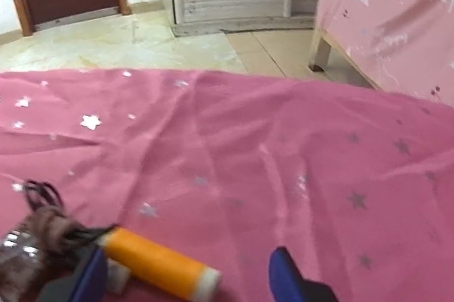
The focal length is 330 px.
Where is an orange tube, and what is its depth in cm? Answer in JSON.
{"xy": [164, 266], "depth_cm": 13.2}
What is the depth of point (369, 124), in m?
0.20
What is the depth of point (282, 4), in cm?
189.0
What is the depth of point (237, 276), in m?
0.14
